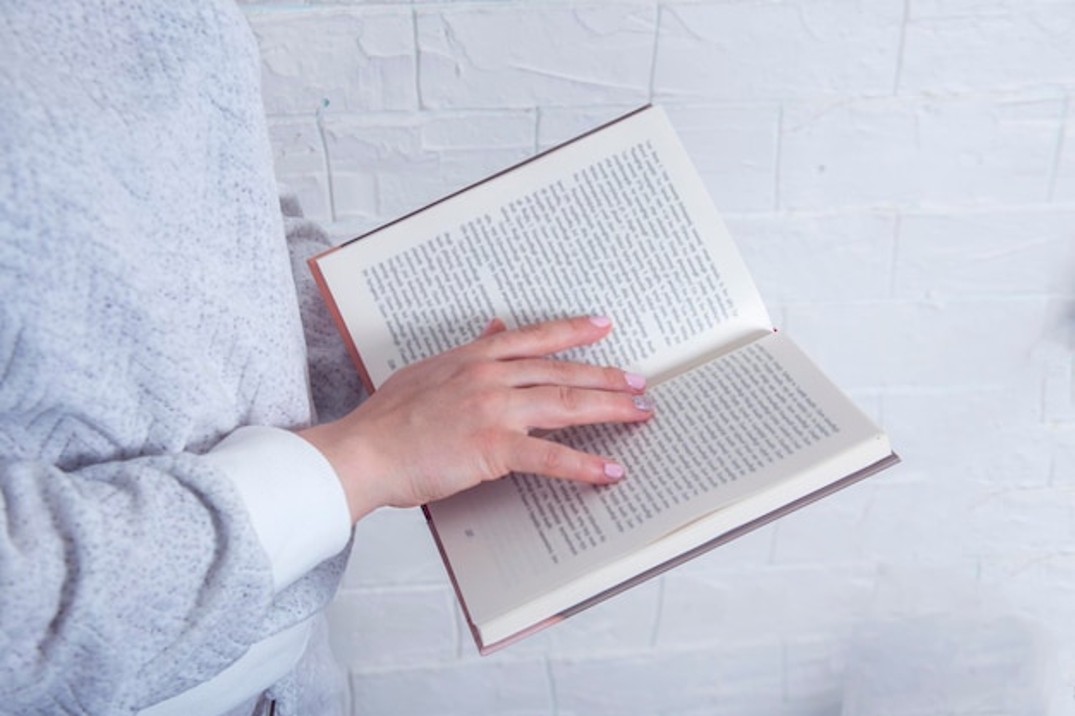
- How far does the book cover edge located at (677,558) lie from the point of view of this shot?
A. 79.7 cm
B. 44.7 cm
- A.
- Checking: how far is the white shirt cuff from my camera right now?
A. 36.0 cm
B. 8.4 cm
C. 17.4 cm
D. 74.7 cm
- D.
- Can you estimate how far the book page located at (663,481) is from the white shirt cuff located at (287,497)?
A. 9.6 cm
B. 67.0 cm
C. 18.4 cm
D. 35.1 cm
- C.
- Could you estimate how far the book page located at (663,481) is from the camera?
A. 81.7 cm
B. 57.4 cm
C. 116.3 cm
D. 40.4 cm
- A.
